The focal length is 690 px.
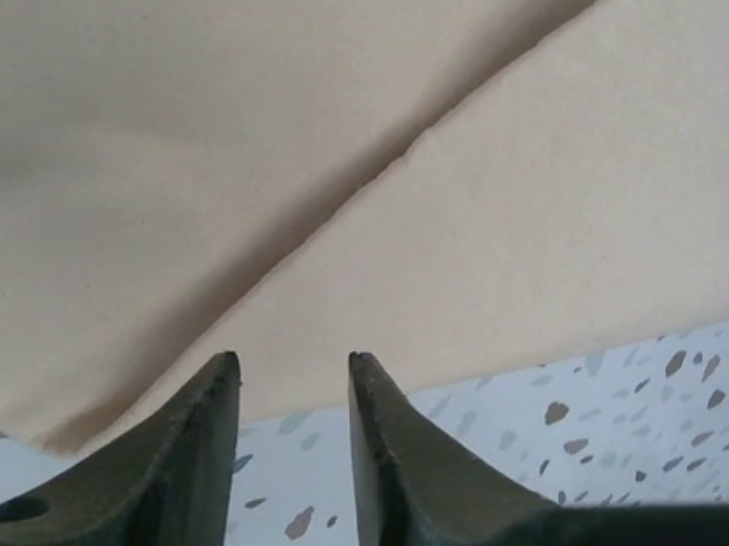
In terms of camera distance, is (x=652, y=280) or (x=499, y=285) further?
(x=652, y=280)

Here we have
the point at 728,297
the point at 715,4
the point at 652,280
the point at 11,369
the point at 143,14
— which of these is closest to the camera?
the point at 143,14

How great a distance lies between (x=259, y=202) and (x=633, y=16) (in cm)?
14.5

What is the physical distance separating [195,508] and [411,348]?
19.3cm

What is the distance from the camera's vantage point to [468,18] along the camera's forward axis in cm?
20.7

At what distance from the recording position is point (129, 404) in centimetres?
22.8

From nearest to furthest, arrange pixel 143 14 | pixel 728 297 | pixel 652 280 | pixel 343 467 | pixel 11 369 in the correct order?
pixel 143 14 → pixel 11 369 → pixel 343 467 → pixel 652 280 → pixel 728 297

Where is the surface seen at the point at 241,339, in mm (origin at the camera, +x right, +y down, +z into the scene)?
(-42, 23, 235)

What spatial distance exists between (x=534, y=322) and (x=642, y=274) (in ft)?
0.199

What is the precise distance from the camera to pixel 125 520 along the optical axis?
0.066 m

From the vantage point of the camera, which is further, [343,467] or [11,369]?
[343,467]

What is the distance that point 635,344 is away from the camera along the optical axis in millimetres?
361

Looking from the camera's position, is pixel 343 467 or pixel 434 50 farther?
pixel 343 467

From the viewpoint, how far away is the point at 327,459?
29.4cm

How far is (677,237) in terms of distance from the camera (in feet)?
1.050

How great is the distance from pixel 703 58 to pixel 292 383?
0.201m

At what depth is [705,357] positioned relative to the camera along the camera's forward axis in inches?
16.16

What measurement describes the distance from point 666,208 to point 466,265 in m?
0.103

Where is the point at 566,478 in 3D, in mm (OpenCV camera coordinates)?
(118, 120, 410)

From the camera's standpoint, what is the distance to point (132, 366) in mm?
220

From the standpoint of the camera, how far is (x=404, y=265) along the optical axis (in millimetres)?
252

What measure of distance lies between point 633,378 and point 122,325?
0.932ft

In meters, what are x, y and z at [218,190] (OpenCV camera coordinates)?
(-0.043, -0.024, 0.200)
